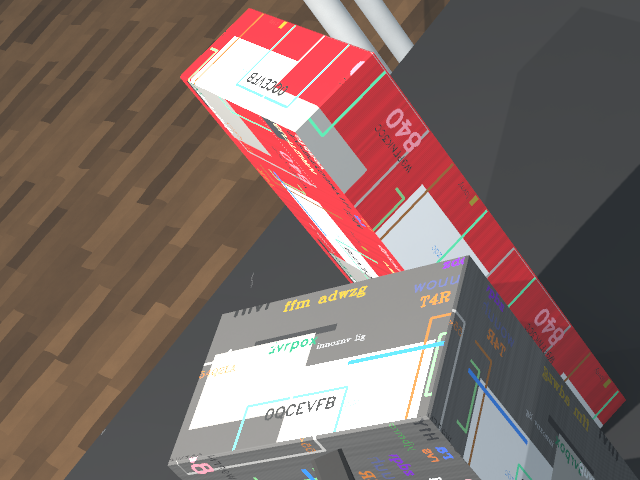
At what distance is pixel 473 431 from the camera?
1.479 ft

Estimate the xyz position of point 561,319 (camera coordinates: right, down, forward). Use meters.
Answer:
(0.091, 0.030, 0.602)

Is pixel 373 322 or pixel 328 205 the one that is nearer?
pixel 373 322

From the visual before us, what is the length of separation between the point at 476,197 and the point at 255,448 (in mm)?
145

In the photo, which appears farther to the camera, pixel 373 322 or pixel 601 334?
pixel 601 334

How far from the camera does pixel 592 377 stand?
0.62 meters

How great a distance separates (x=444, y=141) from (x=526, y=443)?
36.6 cm

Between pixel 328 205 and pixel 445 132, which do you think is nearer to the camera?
pixel 328 205

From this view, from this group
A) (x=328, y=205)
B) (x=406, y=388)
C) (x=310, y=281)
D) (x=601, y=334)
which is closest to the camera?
(x=406, y=388)

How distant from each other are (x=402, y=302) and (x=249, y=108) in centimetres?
10.9

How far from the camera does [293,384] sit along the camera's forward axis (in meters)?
0.47

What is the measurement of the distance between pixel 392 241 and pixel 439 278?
0.08 metres

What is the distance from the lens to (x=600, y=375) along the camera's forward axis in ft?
2.03

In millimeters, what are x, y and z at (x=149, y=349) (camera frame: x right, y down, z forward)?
(-215, 138, 2017)

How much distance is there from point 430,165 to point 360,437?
0.440ft

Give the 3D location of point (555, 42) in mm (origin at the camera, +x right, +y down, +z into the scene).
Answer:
(122, -102, 828)

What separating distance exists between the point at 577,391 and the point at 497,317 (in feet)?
0.49

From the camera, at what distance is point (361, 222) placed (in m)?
0.55

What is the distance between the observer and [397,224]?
551mm

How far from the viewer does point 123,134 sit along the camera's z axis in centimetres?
246.0

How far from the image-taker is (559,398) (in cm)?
49.9

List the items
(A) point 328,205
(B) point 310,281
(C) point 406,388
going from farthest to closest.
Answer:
(B) point 310,281
(A) point 328,205
(C) point 406,388

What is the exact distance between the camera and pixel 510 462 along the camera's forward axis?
465 mm
